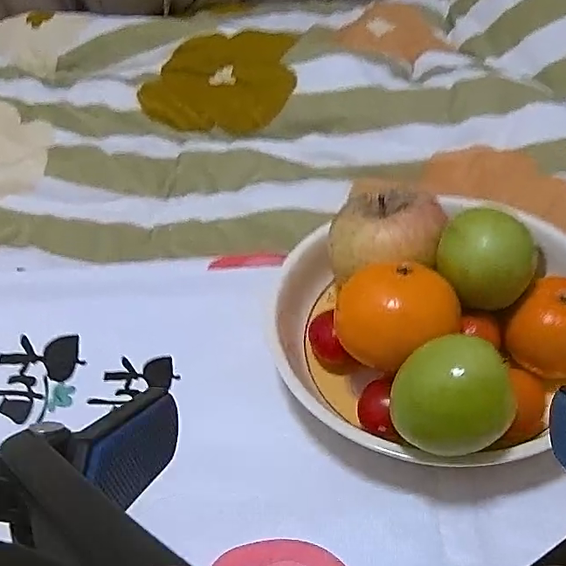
Find the true width of the green apple at (452, 392). Answer in a sentence.
Answer:
The estimated width of the green apple at (452, 392) is 5.1 centimetres.
In this picture, how far from the camera is the green apple at (452, 392)? Answer in a sentence.
Answer:
In camera coordinates, the green apple at (452, 392) has a depth of 25.9 centimetres.
